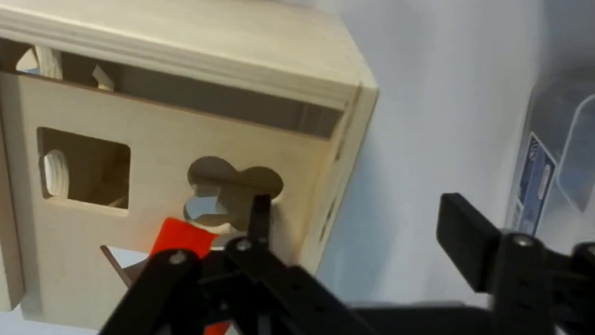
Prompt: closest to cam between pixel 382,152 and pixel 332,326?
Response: Looks like pixel 332,326.

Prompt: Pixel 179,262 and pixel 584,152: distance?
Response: That's roughly 8.0 inches.

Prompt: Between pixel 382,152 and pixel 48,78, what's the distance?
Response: Estimated: 9.0 inches.

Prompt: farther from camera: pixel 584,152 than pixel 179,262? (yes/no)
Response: Yes.

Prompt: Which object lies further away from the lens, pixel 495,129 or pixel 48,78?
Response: It would be pixel 495,129.

